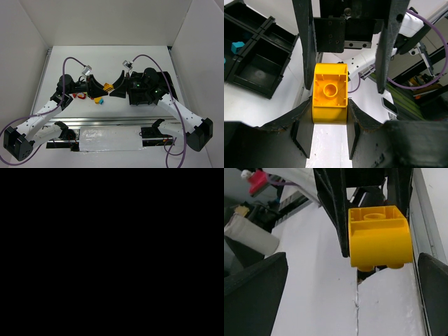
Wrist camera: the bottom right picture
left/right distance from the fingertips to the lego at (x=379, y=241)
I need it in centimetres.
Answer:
1.5 right
